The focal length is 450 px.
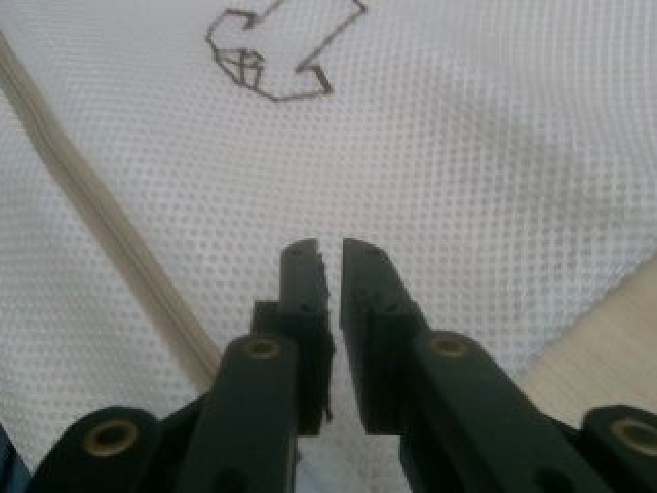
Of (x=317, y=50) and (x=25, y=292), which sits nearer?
(x=25, y=292)

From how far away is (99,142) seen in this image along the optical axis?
171 millimetres

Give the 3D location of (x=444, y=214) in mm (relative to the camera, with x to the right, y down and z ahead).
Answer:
(40, -11, 159)

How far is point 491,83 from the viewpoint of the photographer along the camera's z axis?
0.560ft

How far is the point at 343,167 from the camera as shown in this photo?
164 millimetres

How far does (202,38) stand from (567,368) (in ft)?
0.624

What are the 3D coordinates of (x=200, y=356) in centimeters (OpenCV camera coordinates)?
(-3.9, 3.3, 13.2)

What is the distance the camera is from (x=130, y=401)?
0.125m

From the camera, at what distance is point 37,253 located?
0.155 metres

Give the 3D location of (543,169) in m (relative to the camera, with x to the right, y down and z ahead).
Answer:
(0.072, -0.026, 0.158)

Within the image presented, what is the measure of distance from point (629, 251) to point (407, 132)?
81 mm

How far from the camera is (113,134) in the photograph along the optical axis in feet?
0.564

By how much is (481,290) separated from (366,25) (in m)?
0.119

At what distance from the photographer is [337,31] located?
7.38 inches

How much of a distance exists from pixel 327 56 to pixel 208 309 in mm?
113

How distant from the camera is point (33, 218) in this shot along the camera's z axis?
0.159m

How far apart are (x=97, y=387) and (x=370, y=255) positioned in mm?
94

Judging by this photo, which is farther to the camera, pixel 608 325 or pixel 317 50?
pixel 317 50

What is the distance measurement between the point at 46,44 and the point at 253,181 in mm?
124

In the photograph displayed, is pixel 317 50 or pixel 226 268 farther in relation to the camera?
pixel 317 50

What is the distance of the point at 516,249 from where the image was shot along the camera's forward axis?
0.498 ft
